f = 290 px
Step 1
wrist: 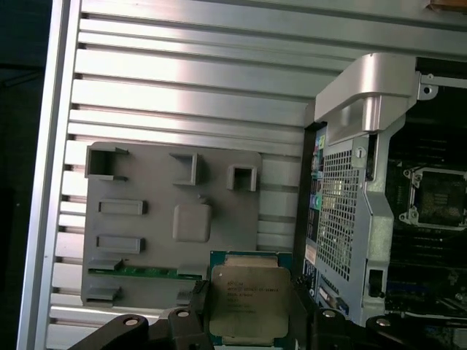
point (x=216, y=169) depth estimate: 36.9 cm.
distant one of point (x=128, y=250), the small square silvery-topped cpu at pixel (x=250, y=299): Point (x=128, y=250).
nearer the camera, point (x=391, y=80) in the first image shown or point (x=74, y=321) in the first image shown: Point (x=391, y=80) in the first image shown.
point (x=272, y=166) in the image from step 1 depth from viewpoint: 37.6 cm.
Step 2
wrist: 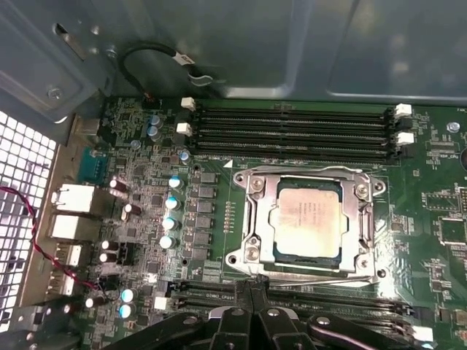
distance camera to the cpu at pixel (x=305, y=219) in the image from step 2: 18.7 cm.
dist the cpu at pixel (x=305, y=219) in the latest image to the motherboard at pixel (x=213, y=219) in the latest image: 6.2 cm.
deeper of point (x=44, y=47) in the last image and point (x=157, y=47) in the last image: Point (x=157, y=47) in the last image.
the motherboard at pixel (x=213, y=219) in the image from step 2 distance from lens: 19.9 cm.
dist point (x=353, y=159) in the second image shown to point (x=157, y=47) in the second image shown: 14.8 cm.
